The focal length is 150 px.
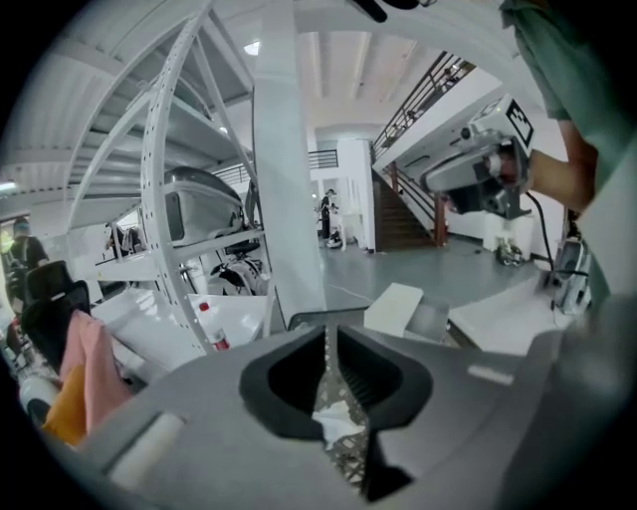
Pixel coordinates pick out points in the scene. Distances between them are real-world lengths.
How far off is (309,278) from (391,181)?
4.936 m

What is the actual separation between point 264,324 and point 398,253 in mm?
2582

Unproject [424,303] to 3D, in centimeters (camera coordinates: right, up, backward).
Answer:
(43.2, -21.3, -55.9)

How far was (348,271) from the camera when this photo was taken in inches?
79.83

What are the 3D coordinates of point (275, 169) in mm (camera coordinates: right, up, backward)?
(-207, 357, -572)

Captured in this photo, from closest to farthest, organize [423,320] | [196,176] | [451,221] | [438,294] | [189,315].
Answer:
1. [189,315]
2. [196,176]
3. [423,320]
4. [438,294]
5. [451,221]

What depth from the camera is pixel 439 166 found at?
138mm

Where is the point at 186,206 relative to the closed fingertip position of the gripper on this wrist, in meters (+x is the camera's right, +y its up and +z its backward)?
(-0.413, 0.193, -0.231)

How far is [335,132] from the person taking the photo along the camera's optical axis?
5136mm

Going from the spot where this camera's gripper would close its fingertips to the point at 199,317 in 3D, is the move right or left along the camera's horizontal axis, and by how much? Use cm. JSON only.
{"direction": "left", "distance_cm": 43.0}

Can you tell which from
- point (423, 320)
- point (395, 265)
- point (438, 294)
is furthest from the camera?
point (395, 265)

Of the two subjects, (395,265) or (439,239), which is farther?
(439,239)

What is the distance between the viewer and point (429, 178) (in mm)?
141

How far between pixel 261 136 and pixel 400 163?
528.5 centimetres

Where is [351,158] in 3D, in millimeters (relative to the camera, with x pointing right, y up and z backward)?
(648, 2215, -3130)

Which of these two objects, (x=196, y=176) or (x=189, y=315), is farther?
(x=196, y=176)

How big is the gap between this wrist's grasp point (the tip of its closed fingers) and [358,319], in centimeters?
55.2

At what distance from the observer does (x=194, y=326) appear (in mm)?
266

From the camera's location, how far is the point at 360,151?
8.333 feet

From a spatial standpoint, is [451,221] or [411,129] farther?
[451,221]

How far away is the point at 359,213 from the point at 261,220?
269.5 centimetres

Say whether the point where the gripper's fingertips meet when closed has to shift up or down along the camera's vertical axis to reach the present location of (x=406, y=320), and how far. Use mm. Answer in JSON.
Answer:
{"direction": "down", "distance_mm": 171}

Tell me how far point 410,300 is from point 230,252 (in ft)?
9.032

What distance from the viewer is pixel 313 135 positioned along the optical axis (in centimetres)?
519.3

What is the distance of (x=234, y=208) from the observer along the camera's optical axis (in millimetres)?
566

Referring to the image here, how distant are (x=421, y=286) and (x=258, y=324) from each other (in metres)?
1.572

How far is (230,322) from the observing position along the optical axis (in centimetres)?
61.0
